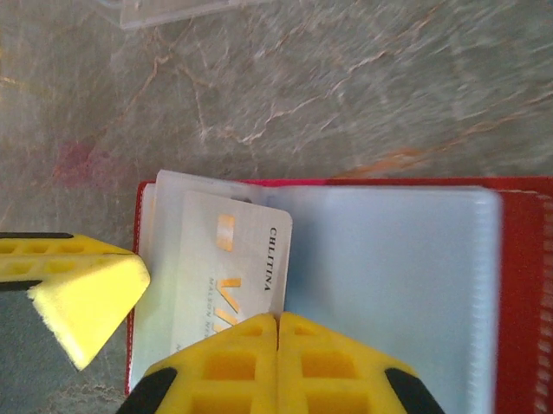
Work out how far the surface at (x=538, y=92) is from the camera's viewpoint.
Close to 7.6 centimetres.
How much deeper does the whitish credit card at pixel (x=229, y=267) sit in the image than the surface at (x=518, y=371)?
Close to 3.3 centimetres.
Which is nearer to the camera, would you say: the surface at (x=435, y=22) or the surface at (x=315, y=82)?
That's the surface at (x=435, y=22).
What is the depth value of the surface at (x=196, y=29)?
The depth is 14.8 centimetres.
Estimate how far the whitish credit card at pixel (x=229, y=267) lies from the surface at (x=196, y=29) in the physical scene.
I'd say 10.8 centimetres.
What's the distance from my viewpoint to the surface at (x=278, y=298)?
Looks like 9.2 centimetres.
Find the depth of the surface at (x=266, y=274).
Roughly 9.6 centimetres from the viewpoint.
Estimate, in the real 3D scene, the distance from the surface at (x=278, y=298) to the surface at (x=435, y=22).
My estimate is 8.6 centimetres.
